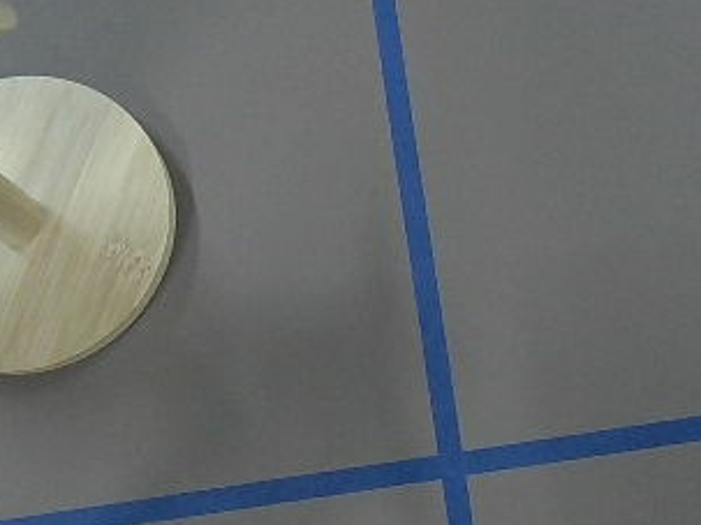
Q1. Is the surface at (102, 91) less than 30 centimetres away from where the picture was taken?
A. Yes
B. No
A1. B

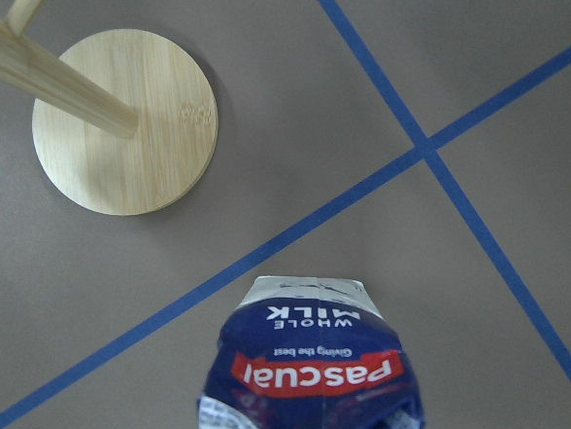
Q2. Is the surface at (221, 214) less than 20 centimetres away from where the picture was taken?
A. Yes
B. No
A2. B

